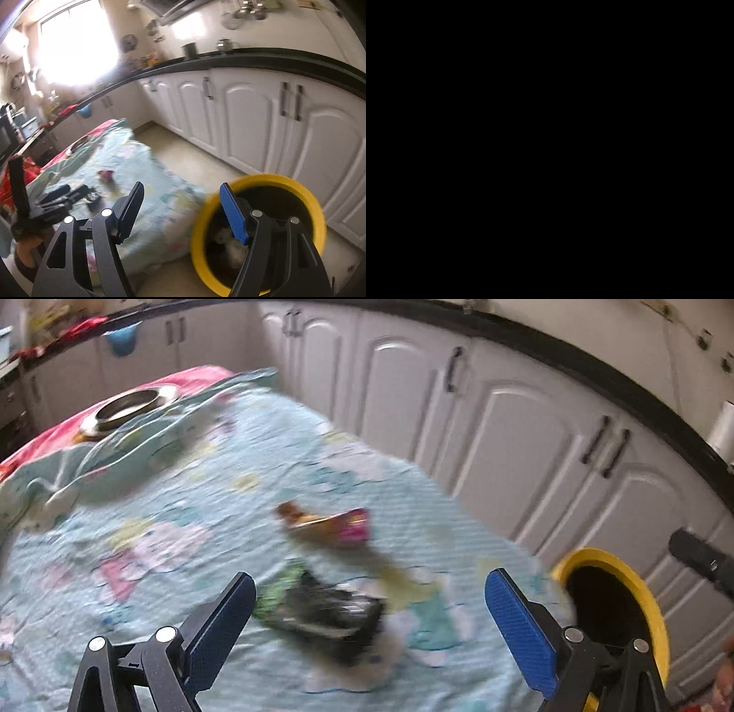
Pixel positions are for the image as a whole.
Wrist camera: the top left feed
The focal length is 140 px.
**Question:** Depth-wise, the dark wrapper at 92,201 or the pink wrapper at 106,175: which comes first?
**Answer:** the dark wrapper

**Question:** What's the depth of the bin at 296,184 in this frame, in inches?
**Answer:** 8.9 inches

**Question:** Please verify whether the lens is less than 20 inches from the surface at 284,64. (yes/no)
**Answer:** yes

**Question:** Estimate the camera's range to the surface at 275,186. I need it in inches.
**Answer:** 10.3 inches

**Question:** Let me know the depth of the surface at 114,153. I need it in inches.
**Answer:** 16.7 inches

